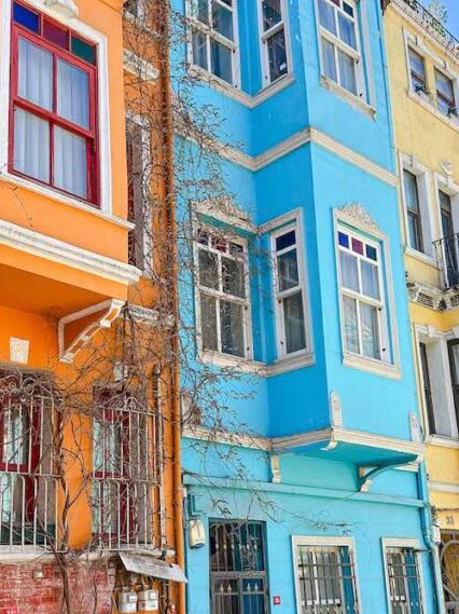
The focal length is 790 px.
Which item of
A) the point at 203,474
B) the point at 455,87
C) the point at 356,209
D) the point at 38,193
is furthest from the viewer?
the point at 455,87

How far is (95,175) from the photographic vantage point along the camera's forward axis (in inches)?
351

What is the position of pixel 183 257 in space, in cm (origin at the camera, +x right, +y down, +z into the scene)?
(-63, -66, 1084)

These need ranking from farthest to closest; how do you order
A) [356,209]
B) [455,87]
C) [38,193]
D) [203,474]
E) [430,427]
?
1. [455,87]
2. [430,427]
3. [356,209]
4. [203,474]
5. [38,193]

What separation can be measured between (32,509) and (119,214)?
11.1 feet

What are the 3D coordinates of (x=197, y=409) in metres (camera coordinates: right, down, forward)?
(-0.41, 1.32, 10.06)

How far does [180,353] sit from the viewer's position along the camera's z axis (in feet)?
33.7

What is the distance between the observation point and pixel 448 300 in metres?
15.5

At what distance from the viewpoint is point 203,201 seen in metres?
11.4

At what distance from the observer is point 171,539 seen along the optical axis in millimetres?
9317

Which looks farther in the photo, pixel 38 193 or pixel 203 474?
pixel 203 474

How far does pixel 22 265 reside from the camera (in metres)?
7.56

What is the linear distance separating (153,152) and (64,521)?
5342mm

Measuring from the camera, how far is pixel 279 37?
43.0 ft

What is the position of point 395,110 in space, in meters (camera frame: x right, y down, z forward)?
(3.23, -3.78, 16.00)

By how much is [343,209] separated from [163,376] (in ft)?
13.3

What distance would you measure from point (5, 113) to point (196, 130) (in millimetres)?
4033

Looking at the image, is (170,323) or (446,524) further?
(446,524)

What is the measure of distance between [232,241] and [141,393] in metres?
3.35

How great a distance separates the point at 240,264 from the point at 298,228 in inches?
39.6

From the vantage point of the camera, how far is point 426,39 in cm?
1794

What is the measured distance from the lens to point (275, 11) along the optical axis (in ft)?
43.9

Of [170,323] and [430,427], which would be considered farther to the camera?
[430,427]
